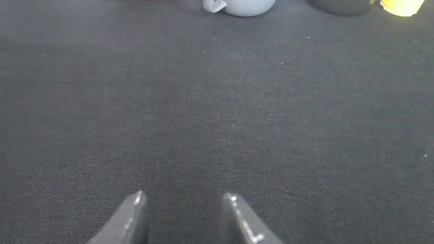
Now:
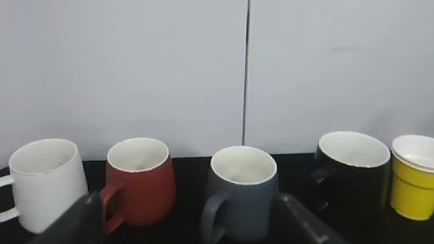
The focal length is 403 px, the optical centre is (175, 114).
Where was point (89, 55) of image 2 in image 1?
out of view
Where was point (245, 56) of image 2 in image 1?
out of view
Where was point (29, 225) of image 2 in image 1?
out of view
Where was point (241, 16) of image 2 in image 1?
out of view
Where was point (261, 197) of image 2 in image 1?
out of view
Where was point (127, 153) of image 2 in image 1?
out of view
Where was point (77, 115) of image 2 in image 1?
out of view
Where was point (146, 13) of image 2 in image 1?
out of view
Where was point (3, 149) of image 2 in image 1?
out of view
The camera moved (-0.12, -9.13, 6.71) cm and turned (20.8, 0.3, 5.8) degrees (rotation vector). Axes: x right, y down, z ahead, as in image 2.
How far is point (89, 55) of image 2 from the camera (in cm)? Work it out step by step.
Match in image 1: out of view, so can't triangulate
Estimated depth ≈ 60.6 cm
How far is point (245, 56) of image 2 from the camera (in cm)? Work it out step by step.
Match in image 1: out of view, so can't triangulate
Estimated depth ≈ 61.6 cm
